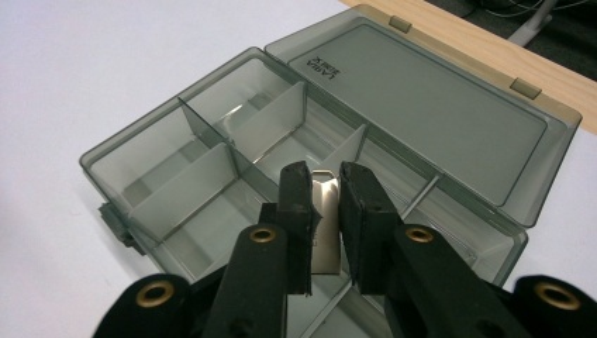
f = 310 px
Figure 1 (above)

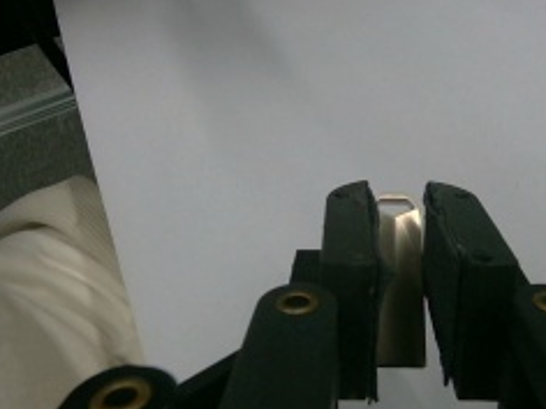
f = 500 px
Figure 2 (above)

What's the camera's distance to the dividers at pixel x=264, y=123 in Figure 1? 7.4 inches
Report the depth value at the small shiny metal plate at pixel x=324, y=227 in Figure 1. 3.4 inches
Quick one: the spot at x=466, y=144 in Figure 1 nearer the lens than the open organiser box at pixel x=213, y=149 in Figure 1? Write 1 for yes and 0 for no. 0
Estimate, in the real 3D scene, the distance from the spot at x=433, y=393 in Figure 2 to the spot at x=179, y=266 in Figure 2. 3.2 inches
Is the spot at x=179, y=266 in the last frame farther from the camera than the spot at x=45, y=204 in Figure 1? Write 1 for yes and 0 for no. 0
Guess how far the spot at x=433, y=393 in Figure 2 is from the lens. 4.7 inches
